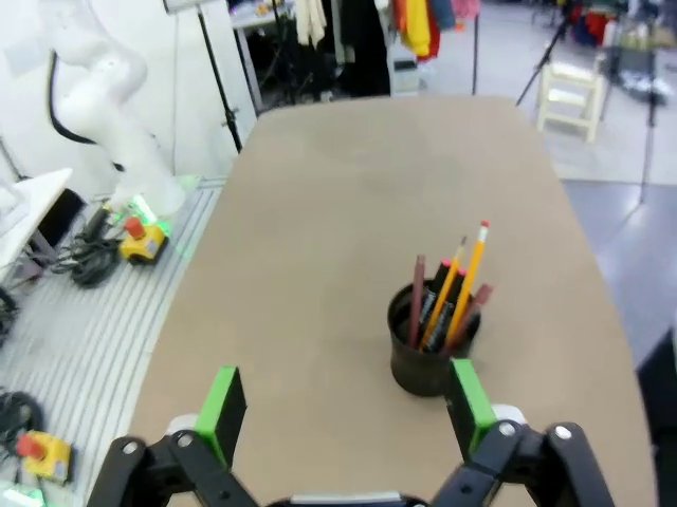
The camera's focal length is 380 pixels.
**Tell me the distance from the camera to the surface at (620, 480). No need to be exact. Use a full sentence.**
The distance between the camera and the surface at (620, 480) comes out to 0.27 m.

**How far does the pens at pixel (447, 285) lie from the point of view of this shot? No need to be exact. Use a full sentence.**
The pens at pixel (447, 285) have a depth from the camera of 0.33 m.

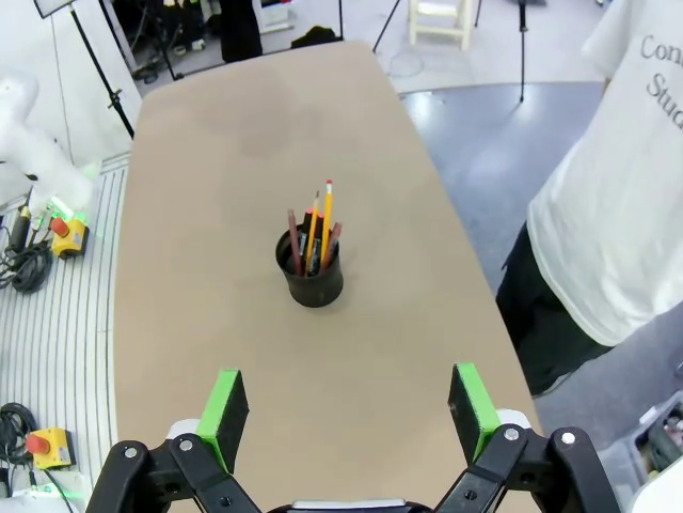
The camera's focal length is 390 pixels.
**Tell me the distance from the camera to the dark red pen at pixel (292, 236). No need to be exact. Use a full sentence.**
The distance between the camera and the dark red pen at pixel (292, 236) comes out to 0.49 m.

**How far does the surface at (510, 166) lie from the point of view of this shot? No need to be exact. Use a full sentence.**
The surface at (510, 166) has a depth from the camera of 1.90 m.

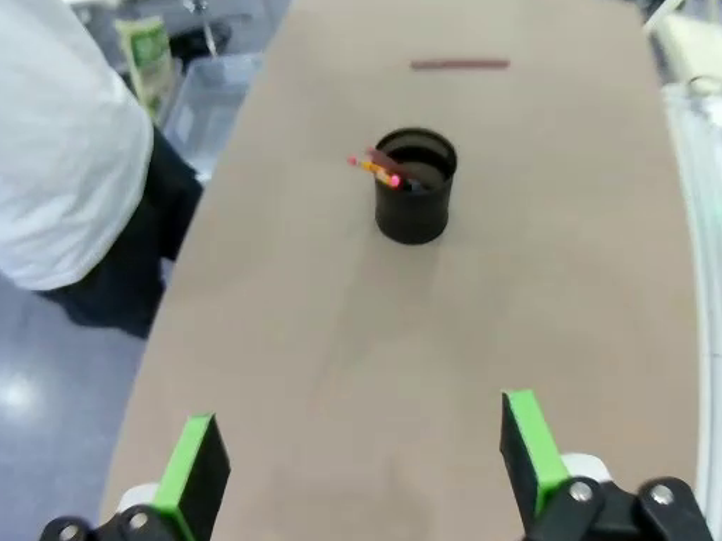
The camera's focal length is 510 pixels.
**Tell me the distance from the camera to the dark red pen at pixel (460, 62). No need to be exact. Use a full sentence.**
The distance between the camera and the dark red pen at pixel (460, 62) comes out to 0.67 m.

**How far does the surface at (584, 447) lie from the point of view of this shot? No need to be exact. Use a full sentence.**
The surface at (584, 447) has a depth from the camera of 0.45 m.

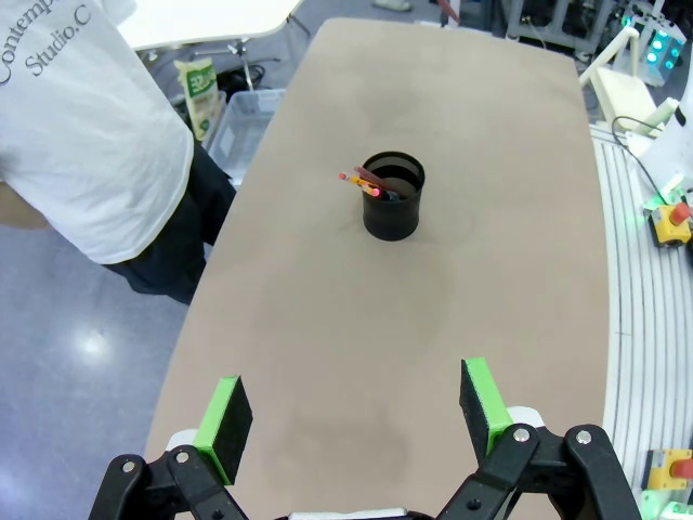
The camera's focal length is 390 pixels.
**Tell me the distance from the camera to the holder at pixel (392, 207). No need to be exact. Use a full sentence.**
The distance between the camera and the holder at pixel (392, 207) comes out to 0.48 m.

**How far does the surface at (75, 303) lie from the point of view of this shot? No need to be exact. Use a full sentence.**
The surface at (75, 303) has a depth from the camera of 1.62 m.

